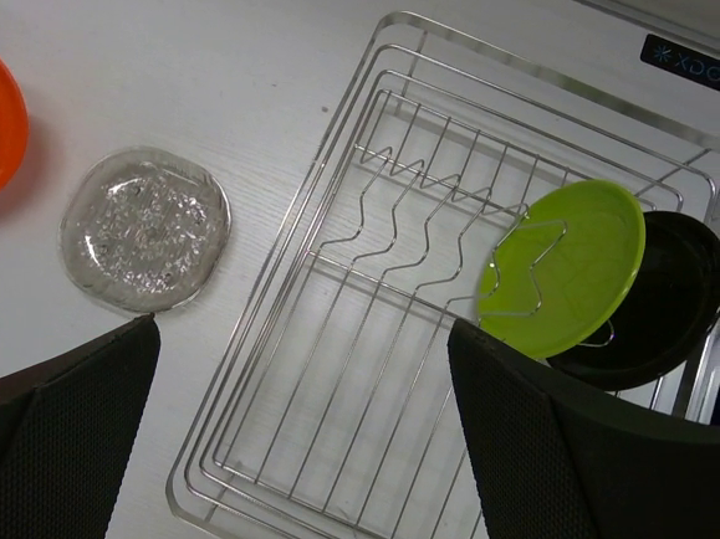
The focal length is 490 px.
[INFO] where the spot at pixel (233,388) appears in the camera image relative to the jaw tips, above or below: below
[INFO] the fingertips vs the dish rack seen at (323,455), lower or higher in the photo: higher
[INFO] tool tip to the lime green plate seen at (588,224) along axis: 7.0 inches
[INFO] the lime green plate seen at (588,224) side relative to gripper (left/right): right
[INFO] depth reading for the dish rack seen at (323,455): 16.7 inches
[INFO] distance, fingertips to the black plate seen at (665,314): 11.8 inches
